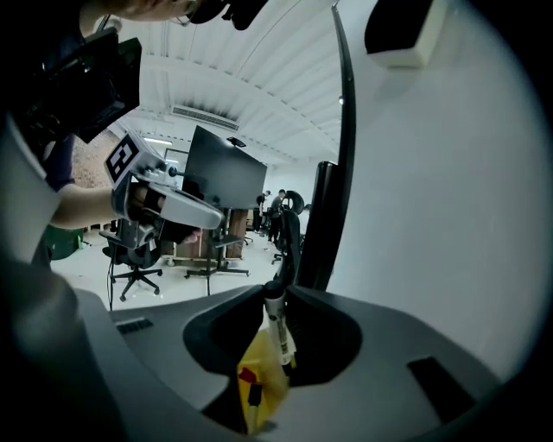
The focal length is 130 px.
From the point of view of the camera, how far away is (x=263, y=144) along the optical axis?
12.249 feet

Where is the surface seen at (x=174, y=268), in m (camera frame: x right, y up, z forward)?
(-1.510, -0.730, 1.585)

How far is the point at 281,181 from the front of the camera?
4633mm

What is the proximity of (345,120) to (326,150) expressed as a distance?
13.368 ft

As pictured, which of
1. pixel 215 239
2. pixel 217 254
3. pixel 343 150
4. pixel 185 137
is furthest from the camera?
pixel 185 137

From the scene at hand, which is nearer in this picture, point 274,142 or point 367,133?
point 367,133

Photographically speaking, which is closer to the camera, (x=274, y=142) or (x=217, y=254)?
(x=217, y=254)

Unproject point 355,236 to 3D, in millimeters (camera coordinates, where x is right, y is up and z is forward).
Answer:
(65, -15, 96)

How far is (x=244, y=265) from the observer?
2225mm

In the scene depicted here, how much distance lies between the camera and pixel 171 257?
155.8cm

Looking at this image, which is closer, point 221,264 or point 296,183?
point 221,264

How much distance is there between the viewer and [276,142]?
354.3 cm

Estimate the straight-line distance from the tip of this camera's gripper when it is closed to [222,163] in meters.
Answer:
1.428

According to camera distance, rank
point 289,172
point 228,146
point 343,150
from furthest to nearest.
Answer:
1. point 289,172
2. point 228,146
3. point 343,150

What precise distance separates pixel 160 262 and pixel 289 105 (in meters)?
3.450

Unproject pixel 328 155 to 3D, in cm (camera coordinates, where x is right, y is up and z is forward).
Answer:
(158.0, 189.0, 351.7)

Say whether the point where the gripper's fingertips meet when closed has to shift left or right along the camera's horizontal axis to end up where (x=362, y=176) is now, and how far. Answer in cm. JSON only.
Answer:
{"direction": "right", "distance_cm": 7.8}

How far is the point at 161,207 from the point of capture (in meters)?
0.130

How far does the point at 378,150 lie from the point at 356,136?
0.032 metres

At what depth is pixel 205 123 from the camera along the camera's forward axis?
2112mm

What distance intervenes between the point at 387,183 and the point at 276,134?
12.098ft

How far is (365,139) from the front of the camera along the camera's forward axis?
8.8 centimetres

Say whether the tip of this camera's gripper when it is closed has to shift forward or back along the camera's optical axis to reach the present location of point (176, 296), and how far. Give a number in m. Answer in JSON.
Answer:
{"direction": "forward", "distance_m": 1.018}

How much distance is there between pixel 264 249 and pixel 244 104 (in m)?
3.252

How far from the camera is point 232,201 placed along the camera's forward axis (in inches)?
61.02

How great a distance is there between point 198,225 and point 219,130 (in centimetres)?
326.1

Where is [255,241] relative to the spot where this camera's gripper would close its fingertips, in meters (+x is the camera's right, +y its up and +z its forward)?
(-0.604, -0.613, 3.731)
